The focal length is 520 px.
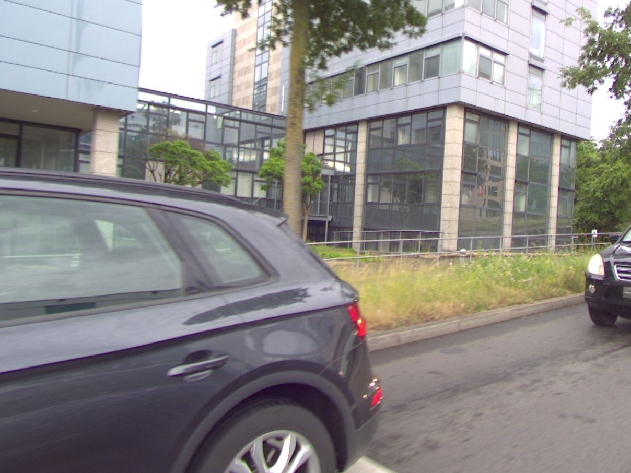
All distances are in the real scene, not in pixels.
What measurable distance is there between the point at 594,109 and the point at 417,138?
13113 millimetres

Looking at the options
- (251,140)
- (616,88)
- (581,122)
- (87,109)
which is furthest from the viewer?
(251,140)

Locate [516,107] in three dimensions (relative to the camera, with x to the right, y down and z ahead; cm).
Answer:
(1159, -712, 2897)

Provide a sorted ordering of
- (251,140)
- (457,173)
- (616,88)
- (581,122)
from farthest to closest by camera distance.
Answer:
(251,140) > (581,122) > (457,173) > (616,88)

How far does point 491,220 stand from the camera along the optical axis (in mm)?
29345

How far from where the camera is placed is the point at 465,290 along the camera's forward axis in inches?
322

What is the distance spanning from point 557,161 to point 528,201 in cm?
382

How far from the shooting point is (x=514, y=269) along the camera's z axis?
9.88 meters

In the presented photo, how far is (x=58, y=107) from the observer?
17646 mm

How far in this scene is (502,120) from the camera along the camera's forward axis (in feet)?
96.7

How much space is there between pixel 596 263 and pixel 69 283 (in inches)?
250

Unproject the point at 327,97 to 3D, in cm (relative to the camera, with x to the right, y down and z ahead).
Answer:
(18, -180, 693)

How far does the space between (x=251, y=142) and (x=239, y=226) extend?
41839 mm

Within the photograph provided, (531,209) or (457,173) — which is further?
(531,209)

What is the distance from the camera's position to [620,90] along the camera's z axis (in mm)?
15274

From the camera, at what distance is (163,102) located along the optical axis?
32889 mm

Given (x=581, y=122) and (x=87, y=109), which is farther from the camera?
(x=581, y=122)

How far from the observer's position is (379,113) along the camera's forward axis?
31487 mm

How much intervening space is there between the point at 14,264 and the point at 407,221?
28.9 meters

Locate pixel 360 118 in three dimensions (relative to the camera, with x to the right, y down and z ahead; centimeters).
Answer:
(294, -740, 3349)

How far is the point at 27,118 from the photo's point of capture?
20.5 metres

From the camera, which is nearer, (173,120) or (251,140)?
(173,120)

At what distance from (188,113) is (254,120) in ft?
15.4
